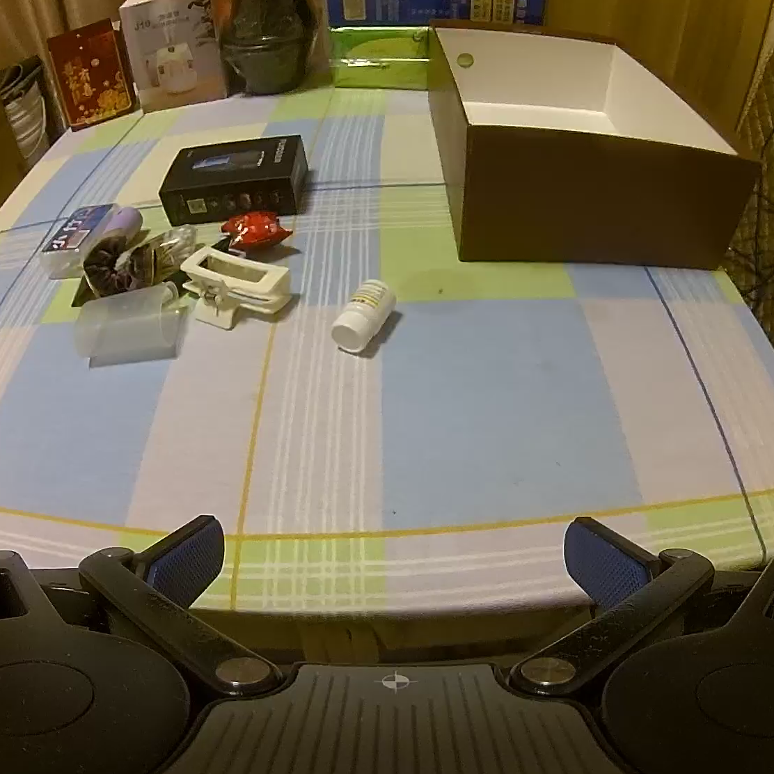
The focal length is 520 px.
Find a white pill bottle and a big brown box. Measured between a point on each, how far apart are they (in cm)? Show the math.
White pill bottle: pixel (370, 305), depth ~ 33.3 cm
Big brown box: pixel (568, 151), depth ~ 31.7 cm
Difference across the image ~ 17.4 cm
Depth difference = 33.3 - 31.7 = 1.6 cm
Total distance = sqrt(difference across the image**2 + depth difference**2) = sqrt(17.4**2 + 1.6**2) = 17.5 cm
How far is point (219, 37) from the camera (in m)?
0.566
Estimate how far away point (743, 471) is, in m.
0.278
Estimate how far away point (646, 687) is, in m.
0.051
